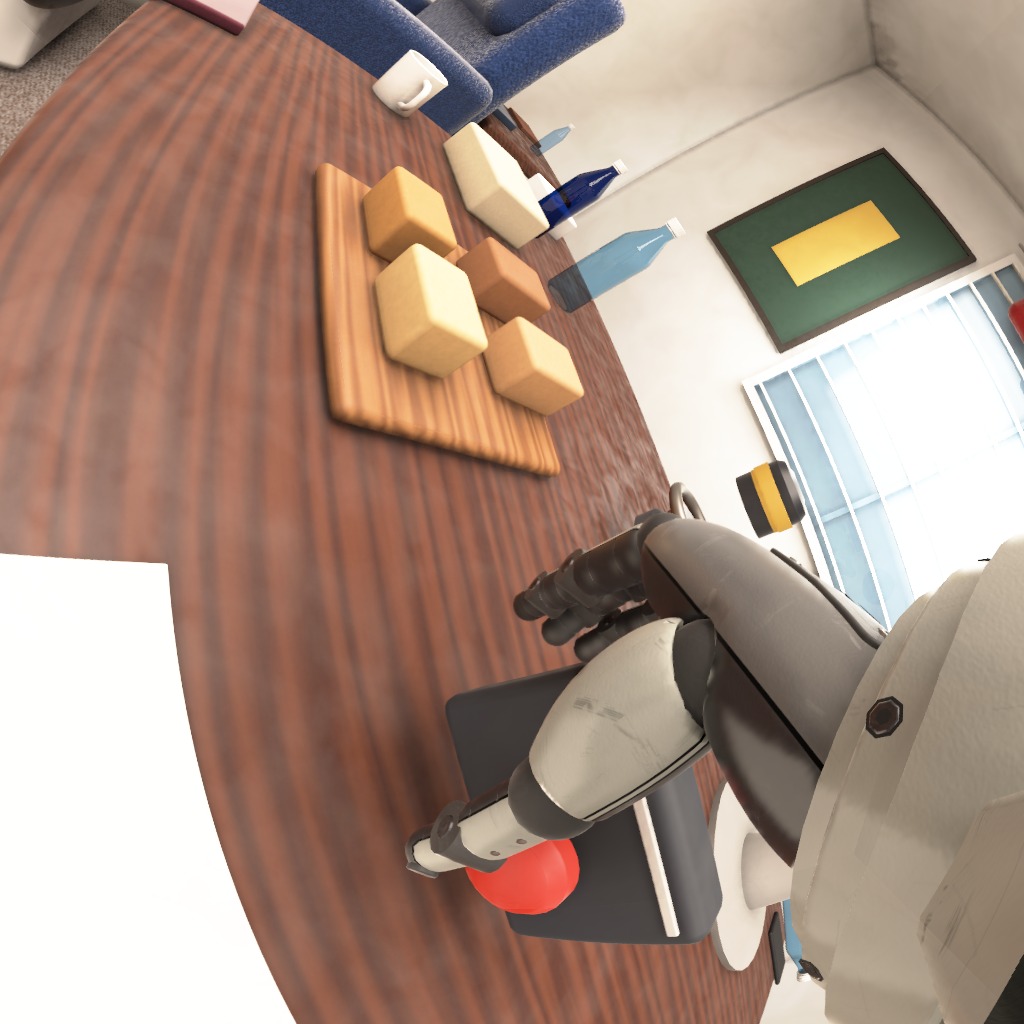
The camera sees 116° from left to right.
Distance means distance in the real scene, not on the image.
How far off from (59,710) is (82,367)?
0.15 m

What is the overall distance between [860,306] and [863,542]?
1240mm

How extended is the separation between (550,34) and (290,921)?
5.871 feet

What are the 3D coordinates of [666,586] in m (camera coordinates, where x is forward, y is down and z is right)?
(0.090, 0.014, 0.029)

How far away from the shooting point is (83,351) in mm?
166

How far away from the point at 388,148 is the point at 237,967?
29.44 inches

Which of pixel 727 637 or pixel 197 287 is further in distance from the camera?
pixel 197 287

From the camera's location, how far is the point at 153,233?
0.695ft

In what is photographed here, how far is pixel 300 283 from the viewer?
1.002 feet

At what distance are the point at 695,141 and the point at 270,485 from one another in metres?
3.70

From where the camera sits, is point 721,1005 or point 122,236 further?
point 721,1005

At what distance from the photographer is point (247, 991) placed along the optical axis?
0.11 meters

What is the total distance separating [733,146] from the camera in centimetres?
249.7

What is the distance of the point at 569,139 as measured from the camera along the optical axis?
2.51 meters

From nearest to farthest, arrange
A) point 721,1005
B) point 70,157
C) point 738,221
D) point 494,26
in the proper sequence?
point 70,157 → point 721,1005 → point 494,26 → point 738,221

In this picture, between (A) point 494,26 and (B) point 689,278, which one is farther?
(B) point 689,278

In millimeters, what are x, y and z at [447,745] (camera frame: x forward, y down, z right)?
(264, 132, -36)

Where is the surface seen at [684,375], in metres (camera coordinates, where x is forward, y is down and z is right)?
(2.666, -0.769, 0.972)

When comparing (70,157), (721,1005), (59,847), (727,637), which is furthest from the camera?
(721,1005)

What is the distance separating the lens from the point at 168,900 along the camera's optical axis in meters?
0.12

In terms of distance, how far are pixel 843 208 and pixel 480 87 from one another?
2.29 m

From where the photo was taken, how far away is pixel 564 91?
215.7 centimetres

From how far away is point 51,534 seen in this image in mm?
137
